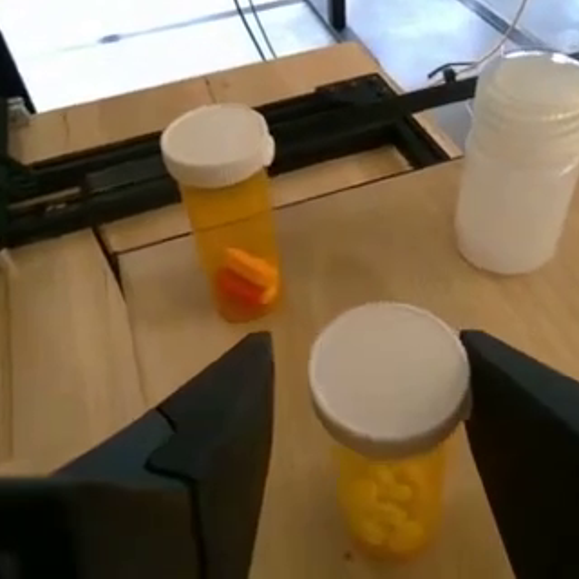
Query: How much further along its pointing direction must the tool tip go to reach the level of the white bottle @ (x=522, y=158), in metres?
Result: about 0.063 m
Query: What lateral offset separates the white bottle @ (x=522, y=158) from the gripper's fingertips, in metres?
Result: 0.045 m to the right
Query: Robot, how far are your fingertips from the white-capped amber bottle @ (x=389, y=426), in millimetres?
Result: about 22 mm
